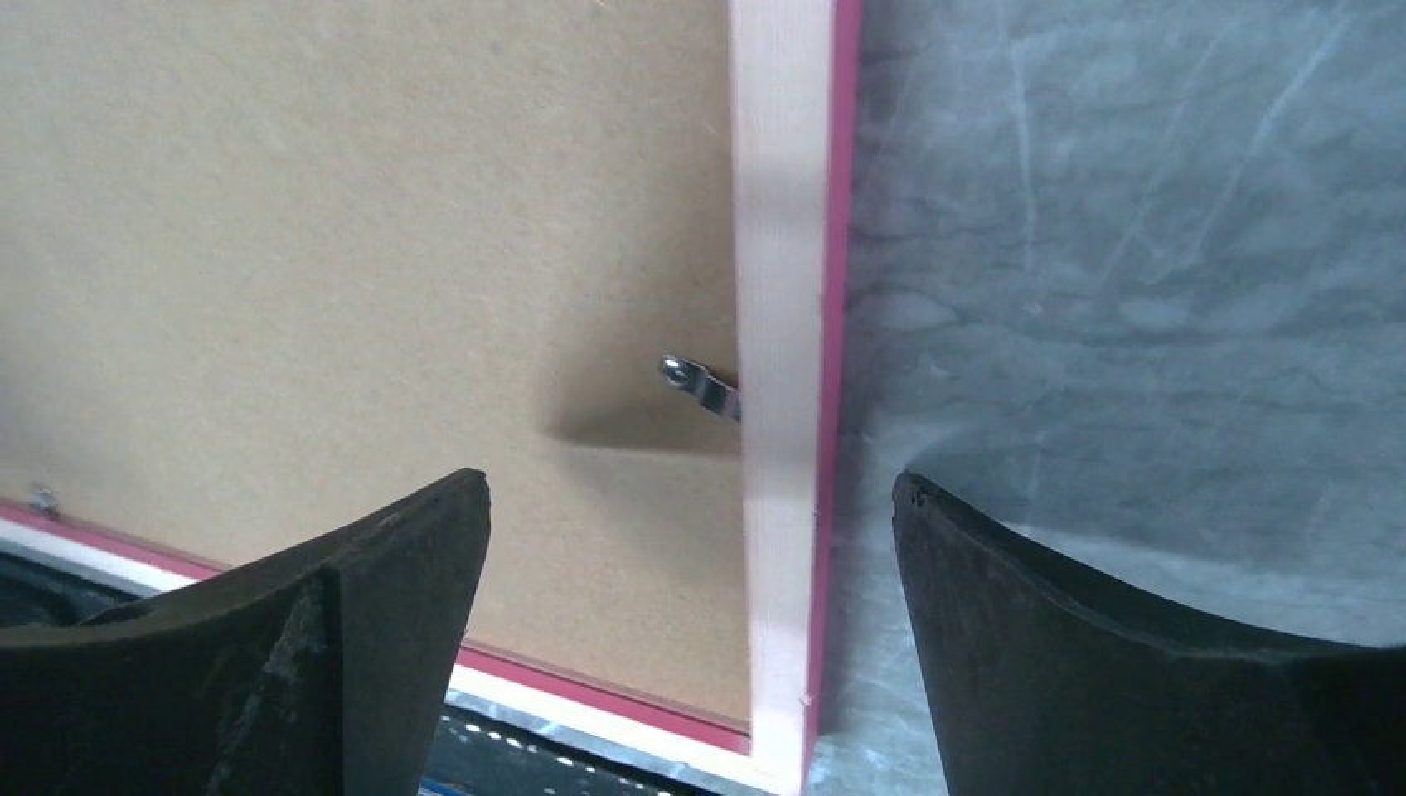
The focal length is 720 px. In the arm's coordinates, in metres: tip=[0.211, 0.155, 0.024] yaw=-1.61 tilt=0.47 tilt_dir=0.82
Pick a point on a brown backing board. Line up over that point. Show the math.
Brown backing board: pixel (368, 208)
Spot straight below the gripper: (705, 459)
Offset right in the picture ≈ -0.075 m
Offset up in the picture ≈ 0.048 m
Picture right, in the arm's axes = (cos(yaw), sin(yaw)) = (cos(-1.61), sin(-1.61)) = (-0.039, -0.999)
Picture up, in the arm's axes = (-sin(yaw), cos(yaw)) = (0.999, -0.039)
Move = offset right × picture right + offset up × picture up = -0.075 × (-0.039, -0.999) + 0.048 × (0.999, -0.039) = (0.051, 0.073) m
Target = tip + move = (0.211, 0.155) + (0.051, 0.073) = (0.262, 0.228) m
Distance to move = √(0.051² + 0.073²) = 0.089 m
Lined up already (within 0.02 m)? 0.089 ≥ 0.02, so no
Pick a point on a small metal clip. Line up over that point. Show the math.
Small metal clip: pixel (685, 373)
Spot straight below the gripper: (705, 459)
Offset right in the picture ≈ -0.004 m
Offset up in the picture ≈ 0.022 m
Picture right, in the arm's axes = (cos(yaw), sin(yaw)) = (cos(-1.61), sin(-1.61)) = (-0.039, -0.999)
Picture up, in the arm's axes = (-sin(yaw), cos(yaw)) = (0.999, -0.039)
Move = offset right × picture right + offset up × picture up = -0.004 × (-0.039, -0.999) + 0.022 × (0.999, -0.039) = (0.022, 0.003) m
Target = tip + move = (0.211, 0.155) + (0.022, 0.003) = (0.233, 0.158) m
Distance to move = √(0.022² + 0.003²) = 0.022 m
Lined up already (within 0.02 m)? 0.022 ≥ 0.02, so no
